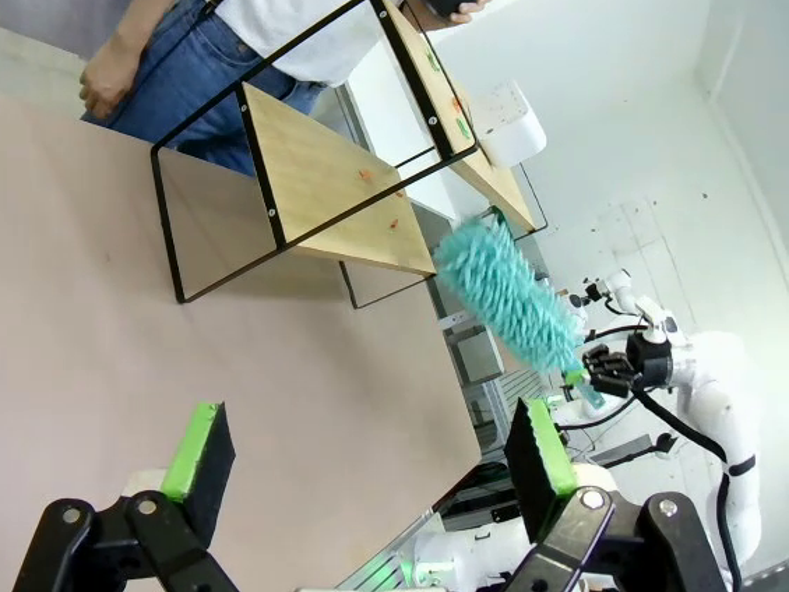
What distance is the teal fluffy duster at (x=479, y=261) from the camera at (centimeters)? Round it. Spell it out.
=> sixty-six centimetres
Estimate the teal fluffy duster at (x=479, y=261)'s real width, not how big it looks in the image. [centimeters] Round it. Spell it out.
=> nine centimetres
